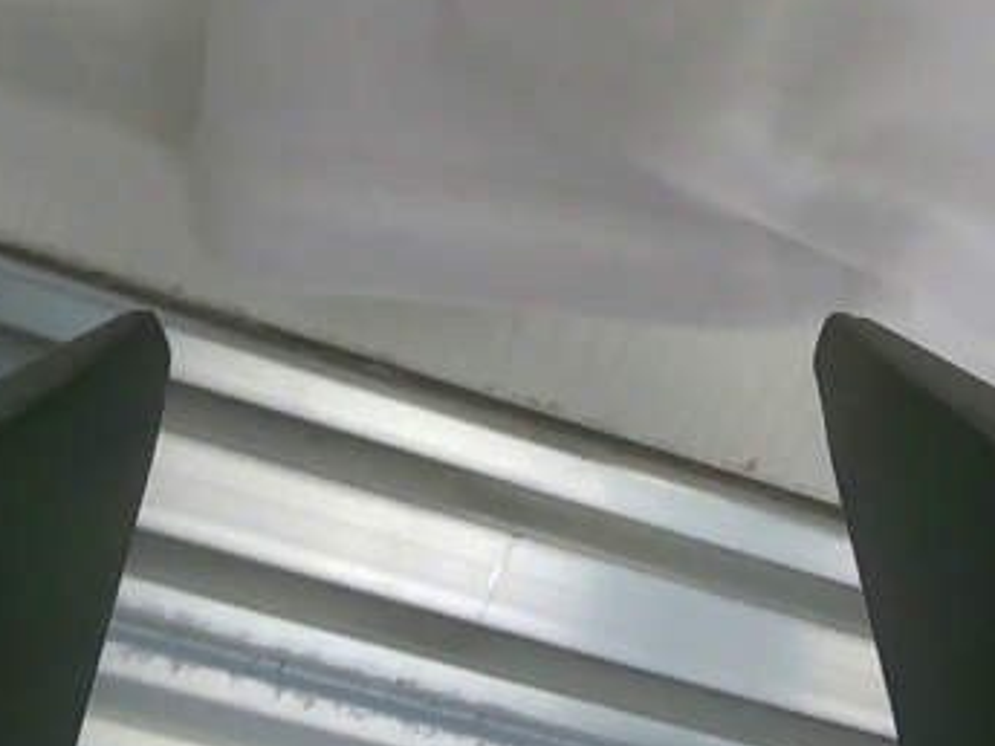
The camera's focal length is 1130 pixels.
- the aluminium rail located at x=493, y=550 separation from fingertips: 6.8 cm
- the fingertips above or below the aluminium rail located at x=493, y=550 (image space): above
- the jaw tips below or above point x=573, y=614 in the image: above
